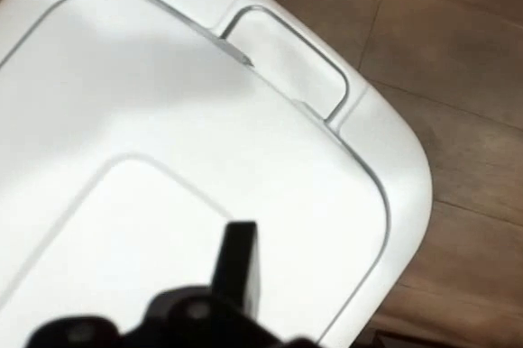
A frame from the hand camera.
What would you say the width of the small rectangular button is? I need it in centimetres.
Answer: About 3.7 centimeters.
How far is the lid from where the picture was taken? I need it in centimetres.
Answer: About 41.1 centimeters.
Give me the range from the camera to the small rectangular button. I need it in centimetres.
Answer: About 42.7 centimeters.
